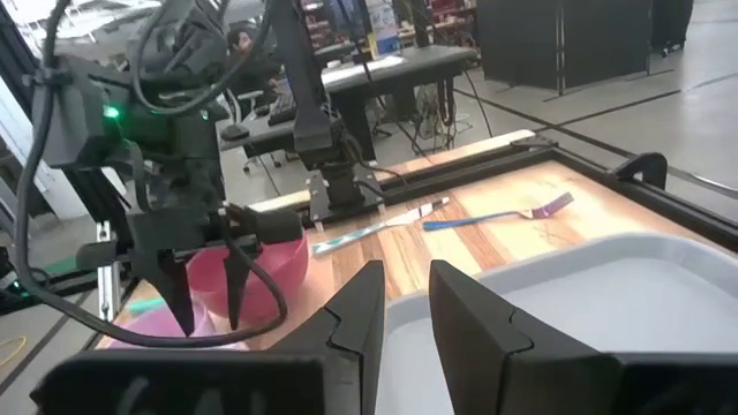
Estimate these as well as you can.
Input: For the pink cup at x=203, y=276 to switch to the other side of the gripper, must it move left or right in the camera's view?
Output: Right.
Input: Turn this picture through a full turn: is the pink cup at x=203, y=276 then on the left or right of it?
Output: Left.
